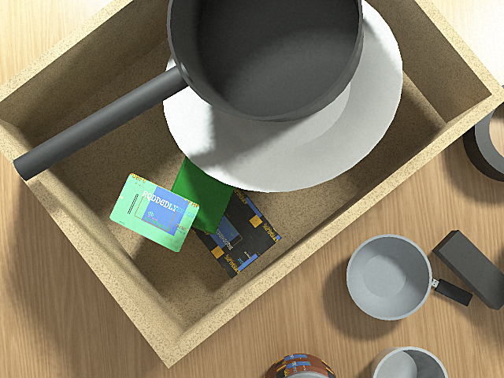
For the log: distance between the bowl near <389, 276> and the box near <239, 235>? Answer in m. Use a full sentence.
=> The distance separating the bowl near <389, 276> and the box near <239, 235> is roughly 0.177m.
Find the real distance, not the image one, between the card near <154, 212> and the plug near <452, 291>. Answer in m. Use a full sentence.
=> Between the card near <154, 212> and the plug near <452, 291>, the distance is 0.344m.
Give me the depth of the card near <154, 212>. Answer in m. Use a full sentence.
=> The photo places the card near <154, 212> at a depth of 0.785m.
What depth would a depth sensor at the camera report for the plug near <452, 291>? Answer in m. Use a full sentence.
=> The plug near <452, 291> sits 0.843m from the camera.
